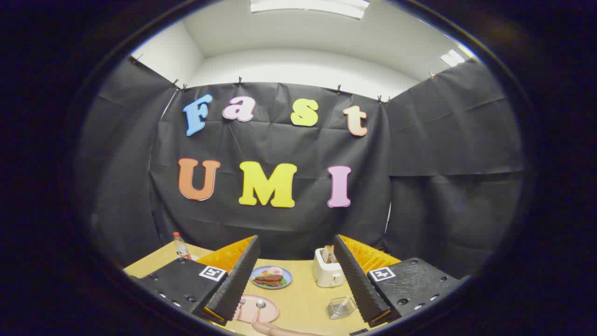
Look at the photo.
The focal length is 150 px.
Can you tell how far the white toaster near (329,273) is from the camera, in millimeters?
457mm

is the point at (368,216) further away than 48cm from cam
Yes

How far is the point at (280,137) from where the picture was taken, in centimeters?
95.5cm

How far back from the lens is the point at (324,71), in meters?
1.101m

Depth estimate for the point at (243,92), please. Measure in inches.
37.5in

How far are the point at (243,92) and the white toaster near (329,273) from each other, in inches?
55.1in

